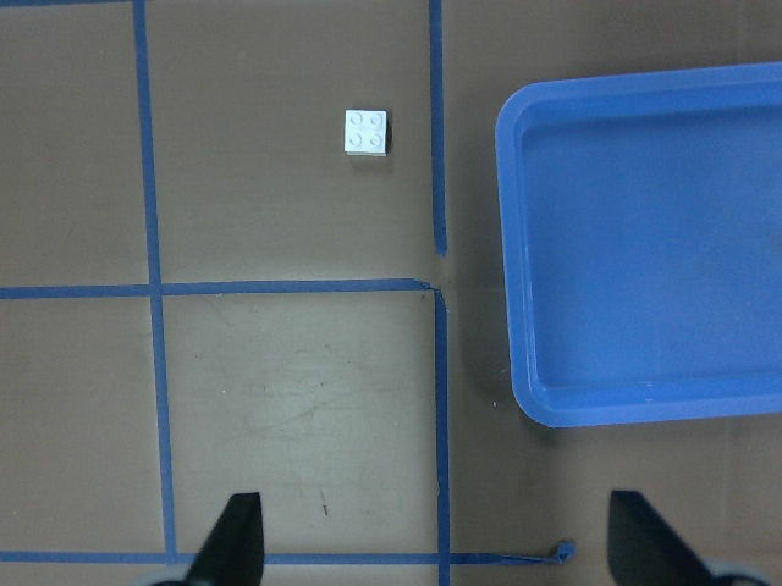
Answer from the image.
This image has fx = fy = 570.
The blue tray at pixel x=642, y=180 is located 15 in from the end effector's fingertips.
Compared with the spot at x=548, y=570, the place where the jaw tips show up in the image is higher.
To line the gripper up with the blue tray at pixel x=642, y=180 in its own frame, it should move 7 in right and 5 in up.
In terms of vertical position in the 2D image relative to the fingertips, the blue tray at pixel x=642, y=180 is further up.
